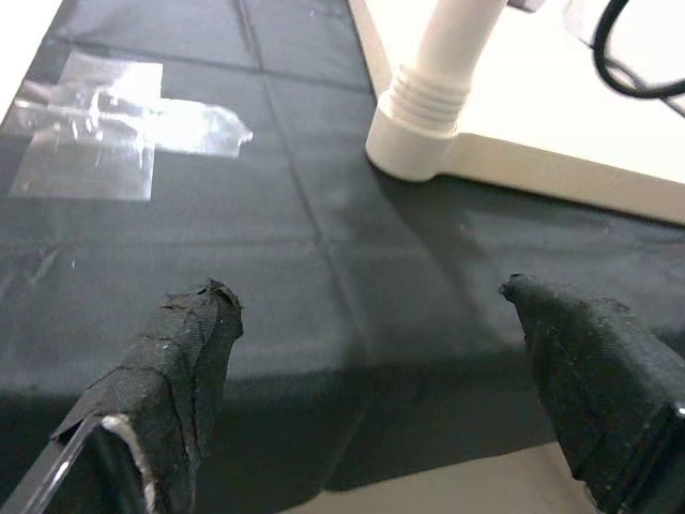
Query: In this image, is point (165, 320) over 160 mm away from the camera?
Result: nope
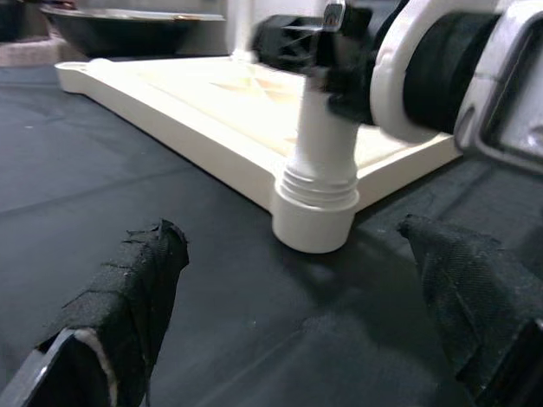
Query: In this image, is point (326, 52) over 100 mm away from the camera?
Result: yep
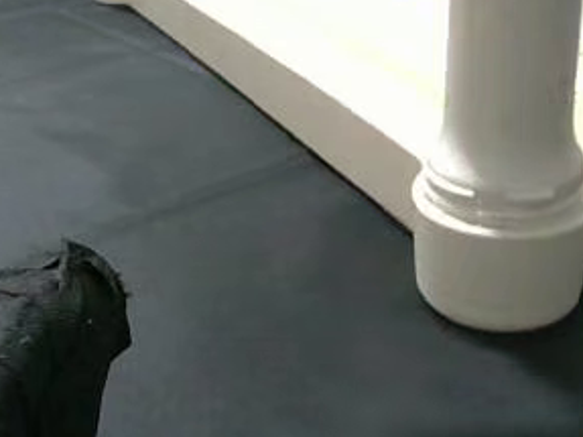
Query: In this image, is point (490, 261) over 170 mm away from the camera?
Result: yep
